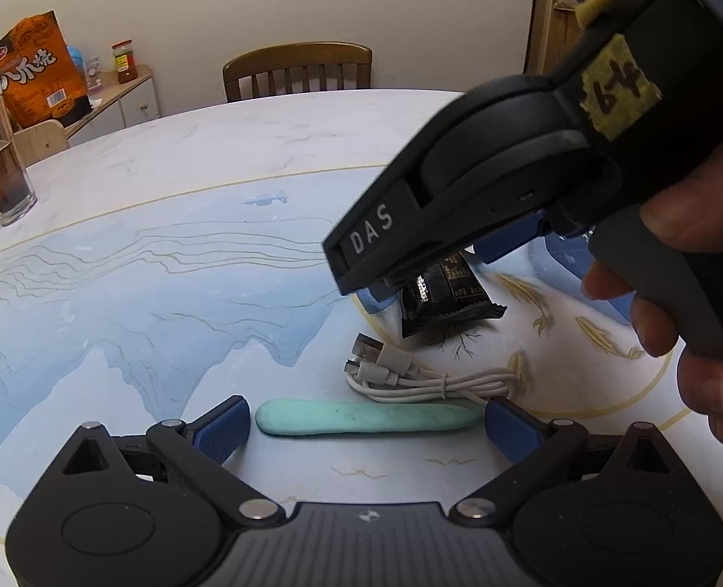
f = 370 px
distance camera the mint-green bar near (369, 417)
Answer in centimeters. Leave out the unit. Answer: 14.2
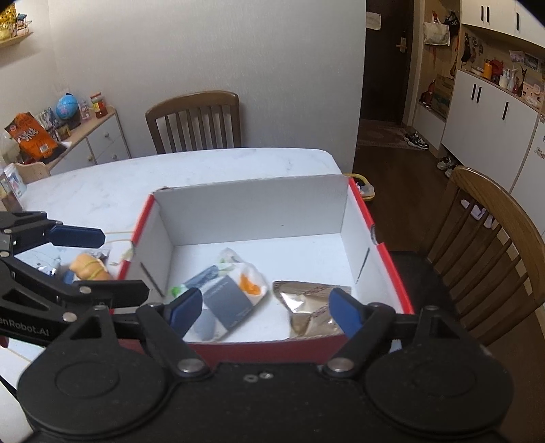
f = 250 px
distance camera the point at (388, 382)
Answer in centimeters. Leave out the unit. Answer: 4.7
